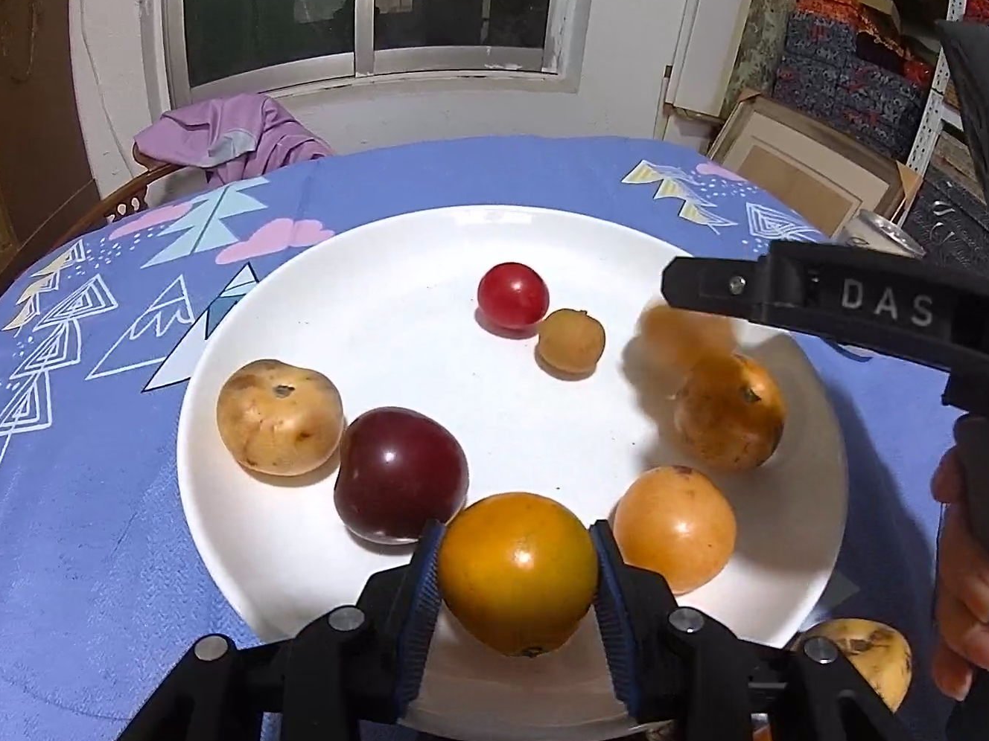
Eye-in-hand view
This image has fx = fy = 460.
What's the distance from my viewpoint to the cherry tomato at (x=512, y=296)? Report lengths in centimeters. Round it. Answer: About 19 cm.
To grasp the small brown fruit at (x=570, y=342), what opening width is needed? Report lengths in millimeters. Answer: About 28 mm.
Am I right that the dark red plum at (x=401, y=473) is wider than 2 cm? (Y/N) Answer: Y.
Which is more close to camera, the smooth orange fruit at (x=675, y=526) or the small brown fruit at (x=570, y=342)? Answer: The smooth orange fruit.
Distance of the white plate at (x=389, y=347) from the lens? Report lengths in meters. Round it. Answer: About 0.20 m.
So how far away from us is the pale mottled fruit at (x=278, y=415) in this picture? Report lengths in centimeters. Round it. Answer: About 13 cm.
